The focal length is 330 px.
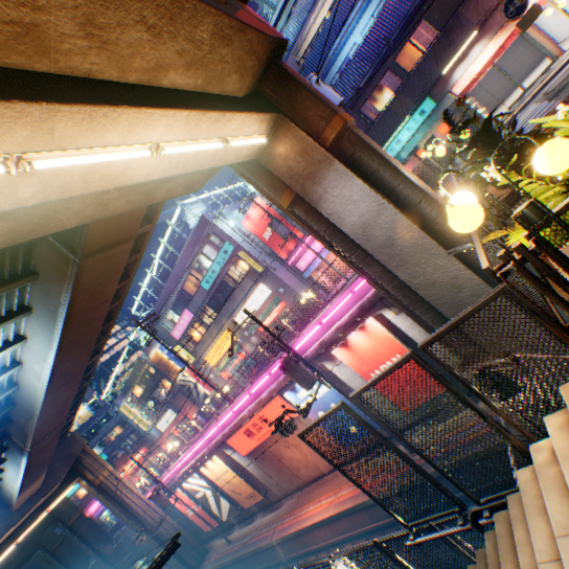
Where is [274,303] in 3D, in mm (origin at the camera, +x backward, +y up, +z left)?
(-28710, -1717, 865)

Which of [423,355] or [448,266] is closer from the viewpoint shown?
[448,266]

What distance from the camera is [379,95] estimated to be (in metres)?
21.3

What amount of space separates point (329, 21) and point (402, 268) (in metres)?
19.5

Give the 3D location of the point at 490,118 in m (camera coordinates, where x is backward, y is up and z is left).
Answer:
(-6.32, 3.02, -3.76)

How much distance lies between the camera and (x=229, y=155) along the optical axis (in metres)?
8.92

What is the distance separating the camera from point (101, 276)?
10.8 metres

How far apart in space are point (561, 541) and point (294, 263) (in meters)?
27.5

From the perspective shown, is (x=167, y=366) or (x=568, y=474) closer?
(x=568, y=474)

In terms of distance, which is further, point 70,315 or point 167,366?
point 167,366

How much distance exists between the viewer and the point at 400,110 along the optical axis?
64.4ft

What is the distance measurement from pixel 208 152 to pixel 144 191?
1.78 metres

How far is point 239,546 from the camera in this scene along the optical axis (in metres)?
23.2

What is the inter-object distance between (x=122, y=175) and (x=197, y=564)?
1303 inches

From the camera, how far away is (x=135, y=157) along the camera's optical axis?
18.9 feet

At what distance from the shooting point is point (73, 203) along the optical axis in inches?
246

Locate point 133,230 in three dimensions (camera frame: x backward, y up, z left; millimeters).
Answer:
(-10484, 1667, 4738)

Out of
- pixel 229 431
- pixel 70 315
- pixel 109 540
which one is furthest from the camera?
pixel 109 540

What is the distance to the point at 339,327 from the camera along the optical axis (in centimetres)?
1514

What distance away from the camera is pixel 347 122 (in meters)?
10.0

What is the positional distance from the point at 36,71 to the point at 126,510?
33265 millimetres

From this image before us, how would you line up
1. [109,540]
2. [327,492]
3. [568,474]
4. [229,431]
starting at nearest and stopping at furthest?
[568,474], [327,492], [229,431], [109,540]

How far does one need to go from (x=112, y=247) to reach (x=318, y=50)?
20.0 meters
